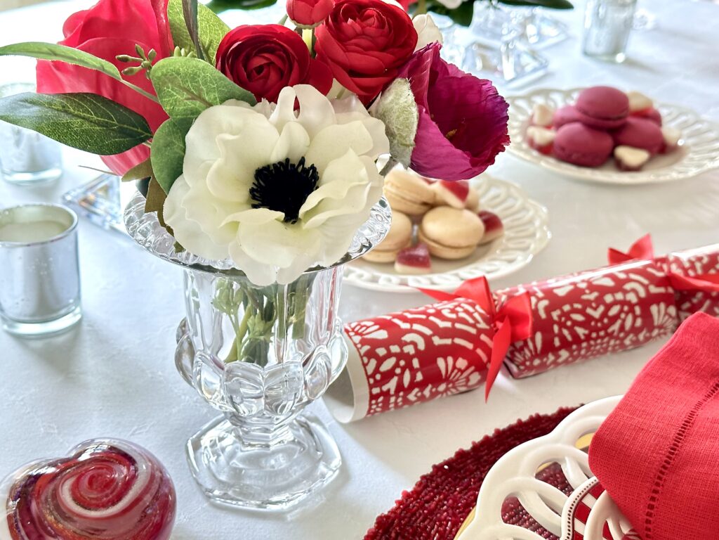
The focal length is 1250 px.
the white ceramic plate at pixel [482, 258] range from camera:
86 cm
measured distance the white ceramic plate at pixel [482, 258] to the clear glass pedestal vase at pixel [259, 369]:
27 cm
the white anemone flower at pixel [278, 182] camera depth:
53 cm
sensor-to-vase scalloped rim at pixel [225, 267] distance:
58 cm
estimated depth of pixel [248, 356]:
63 cm
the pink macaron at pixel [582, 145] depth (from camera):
100 cm
